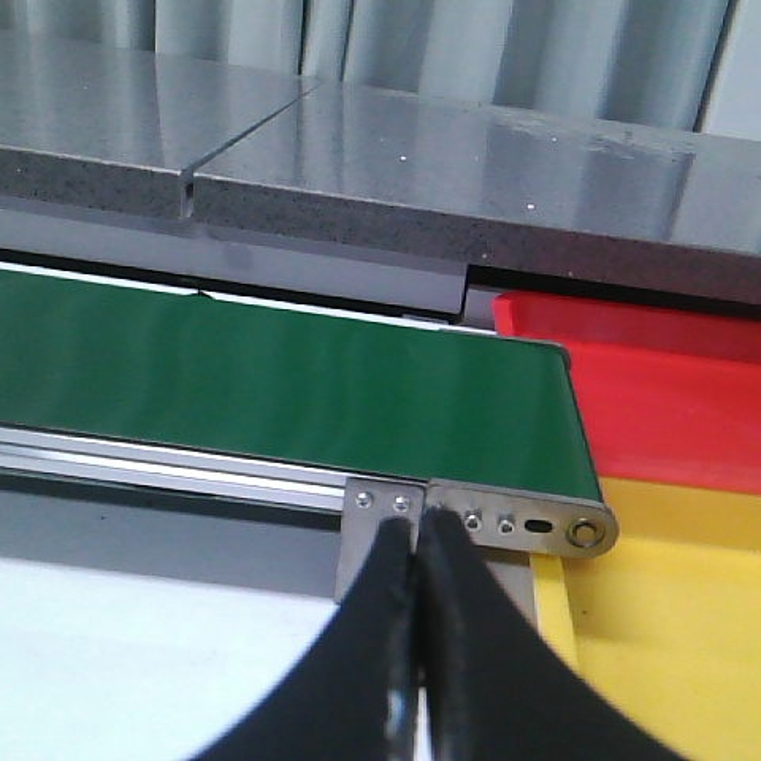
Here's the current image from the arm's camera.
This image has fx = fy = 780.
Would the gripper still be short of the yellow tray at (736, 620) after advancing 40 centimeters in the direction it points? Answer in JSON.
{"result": false}
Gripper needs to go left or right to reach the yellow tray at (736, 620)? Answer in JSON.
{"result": "right"}
